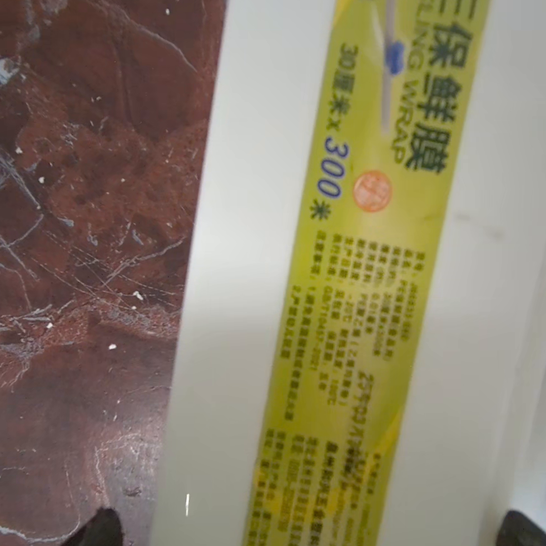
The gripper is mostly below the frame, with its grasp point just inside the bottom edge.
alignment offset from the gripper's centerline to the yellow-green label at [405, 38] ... 0.8 inches right / 4.0 inches up
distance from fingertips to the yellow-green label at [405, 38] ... 4.3 inches
